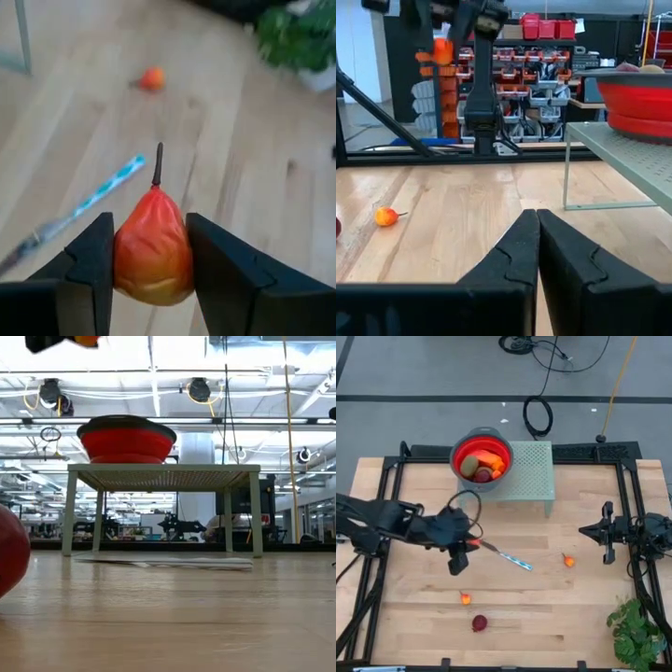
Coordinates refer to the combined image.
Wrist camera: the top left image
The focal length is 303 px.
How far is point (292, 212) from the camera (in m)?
0.42
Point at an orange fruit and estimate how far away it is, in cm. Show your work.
Pixel: (150, 78)
Endpoints: (140, 78), (164, 78)
Apparent size = 164 - 140 = 24 px
True size ≈ 3.6 cm
Distance from the camera = focal length × true size / apparent size = 303 × 3.6 / 24 = 45.4 cm
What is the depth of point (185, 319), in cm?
33.6
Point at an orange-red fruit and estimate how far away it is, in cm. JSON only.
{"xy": [151, 247], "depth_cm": 9.1}
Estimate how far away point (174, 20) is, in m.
0.53
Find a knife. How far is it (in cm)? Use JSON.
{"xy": [75, 217], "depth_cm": 35.4}
